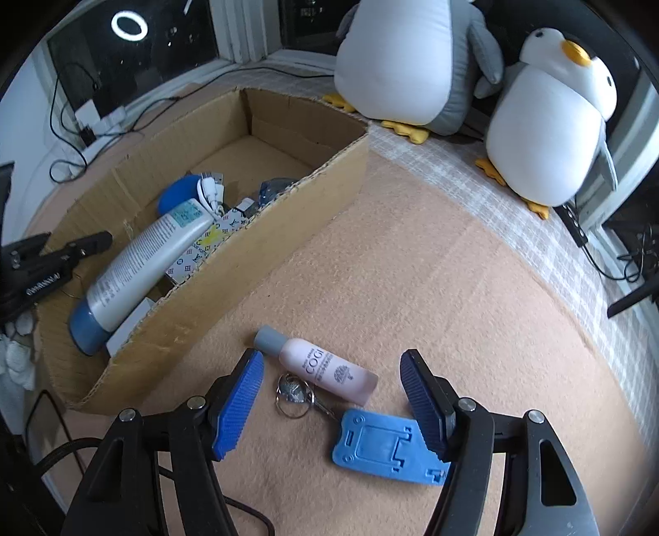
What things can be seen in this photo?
There are two plush penguins, an open box with a tube and other items in it, a small pink bottle, a keyring, a flat blue plastic item, a checked cloth, some cables and black gripper jaws.
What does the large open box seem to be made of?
Brown cardboard
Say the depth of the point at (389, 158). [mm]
I'd estimate 228 mm.
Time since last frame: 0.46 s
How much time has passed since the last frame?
0.46 s
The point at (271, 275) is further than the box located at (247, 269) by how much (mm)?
That's about 35 mm.
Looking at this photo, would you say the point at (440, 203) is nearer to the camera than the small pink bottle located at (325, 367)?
Nope.
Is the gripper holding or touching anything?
No, its jaws are open and not holding anything.
